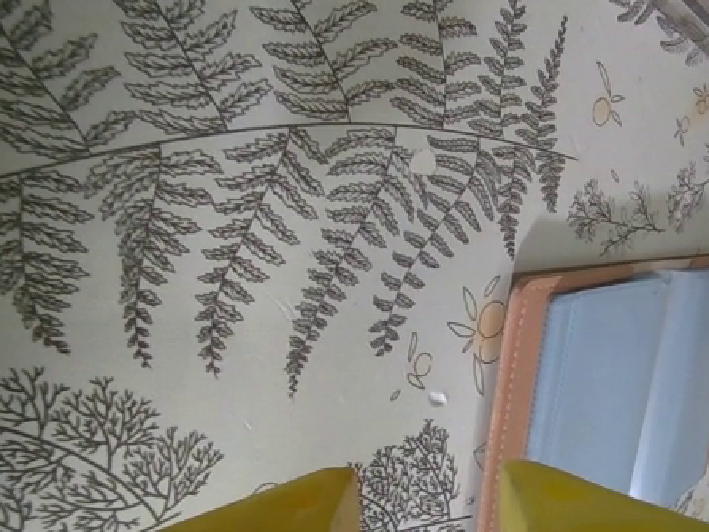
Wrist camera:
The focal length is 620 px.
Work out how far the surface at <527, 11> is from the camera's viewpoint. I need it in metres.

0.141

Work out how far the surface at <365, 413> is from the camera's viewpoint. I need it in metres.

0.138

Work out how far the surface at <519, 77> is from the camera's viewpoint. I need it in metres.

0.144

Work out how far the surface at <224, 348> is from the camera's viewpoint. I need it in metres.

0.113

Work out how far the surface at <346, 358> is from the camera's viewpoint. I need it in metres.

0.131

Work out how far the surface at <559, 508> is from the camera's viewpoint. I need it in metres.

0.072

